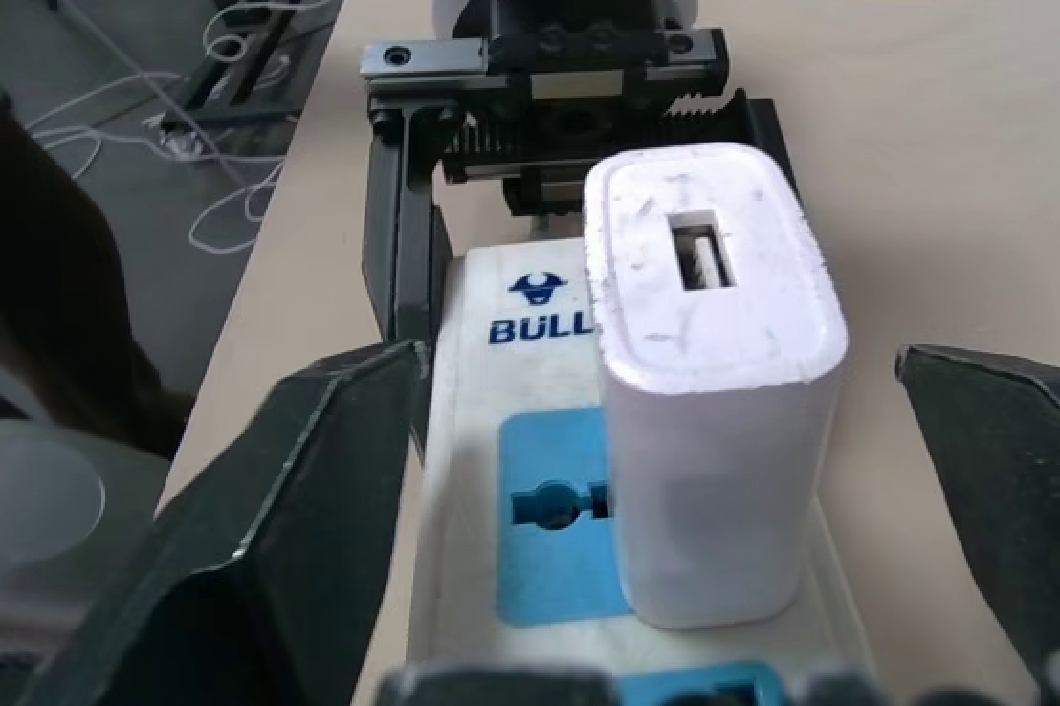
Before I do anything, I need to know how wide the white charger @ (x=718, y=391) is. 0.026 m
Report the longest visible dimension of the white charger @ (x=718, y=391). 0.064 m
